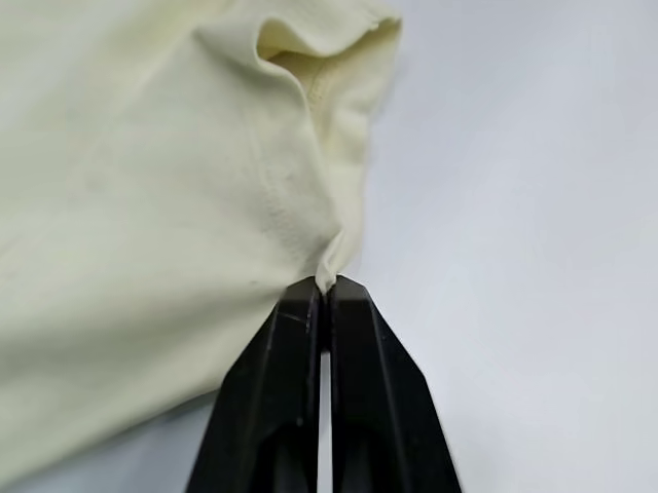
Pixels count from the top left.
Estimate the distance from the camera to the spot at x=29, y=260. 10.0 centimeters.
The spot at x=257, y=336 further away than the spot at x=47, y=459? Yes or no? No.
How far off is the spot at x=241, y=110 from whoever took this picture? 10.4 centimeters.
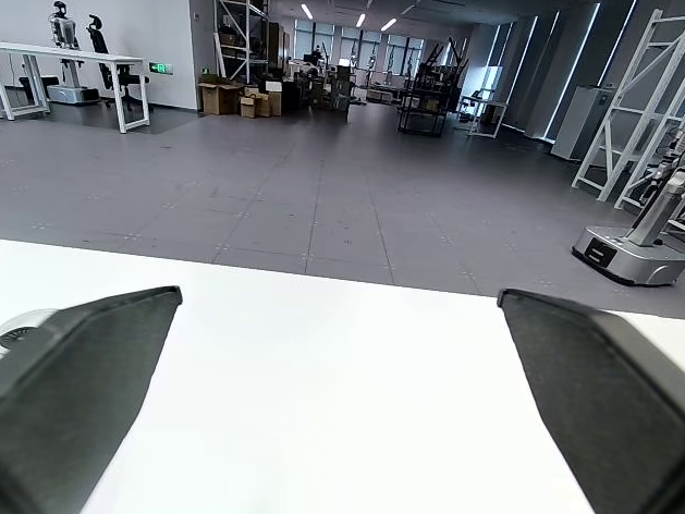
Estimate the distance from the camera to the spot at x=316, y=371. 28.8 centimeters.
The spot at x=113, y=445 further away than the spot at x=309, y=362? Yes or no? No.
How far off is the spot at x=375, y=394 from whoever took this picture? 27.5 centimeters.
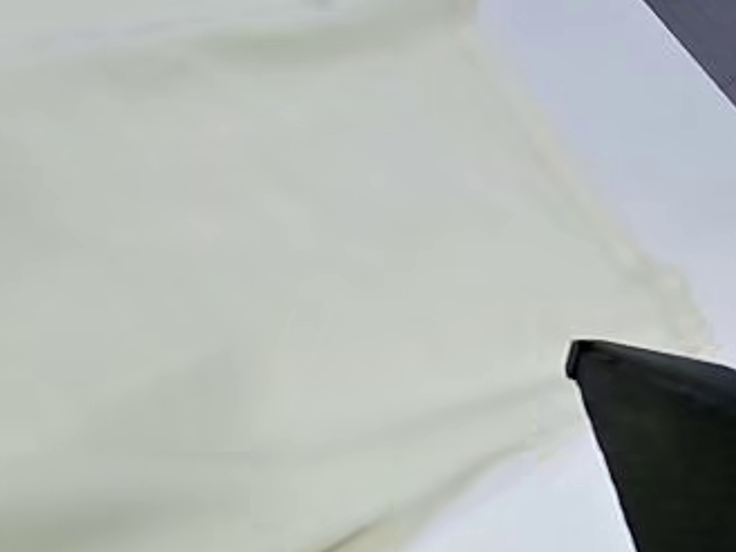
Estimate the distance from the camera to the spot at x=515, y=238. 27.2 centimeters.
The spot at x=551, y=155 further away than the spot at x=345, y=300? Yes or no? Yes.
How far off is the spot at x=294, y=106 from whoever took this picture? 24.3 centimeters.
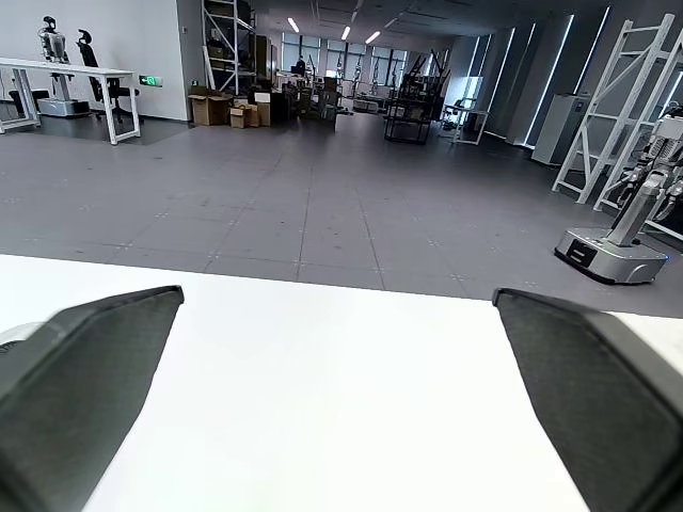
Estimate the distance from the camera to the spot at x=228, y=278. 40.6 centimeters.
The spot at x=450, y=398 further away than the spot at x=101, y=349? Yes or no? Yes.
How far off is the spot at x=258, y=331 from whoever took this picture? 33.3 centimeters.
